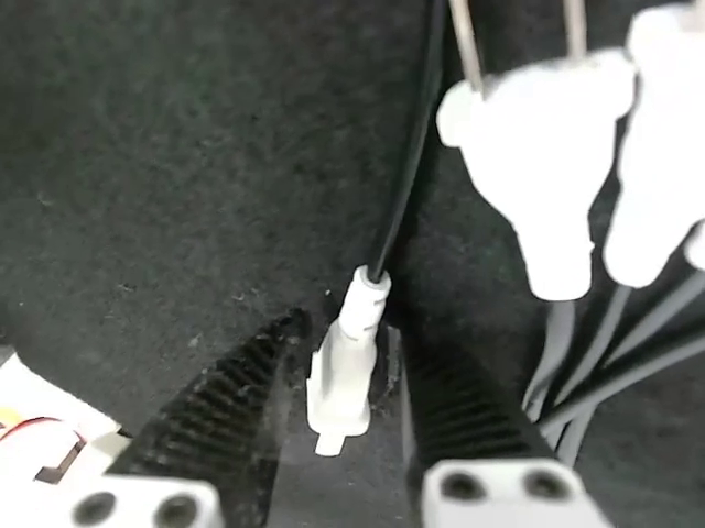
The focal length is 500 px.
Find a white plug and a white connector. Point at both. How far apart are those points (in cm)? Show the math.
White plug: at (534, 140), depth ~ 7.3 cm
White connector: at (344, 362), depth ~ 11.7 cm
Difference across the image ~ 5.1 cm
Depth difference = 11.7 - 7.3 = 4.4 cm
Straight-line distance = sqrt(difference across the image**2 + depth difference**2) = sqrt(5.1**2 + 4.4**2) = 6.7 cm
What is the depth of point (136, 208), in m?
0.119
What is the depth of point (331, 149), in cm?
9.3
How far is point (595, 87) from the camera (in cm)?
6.8
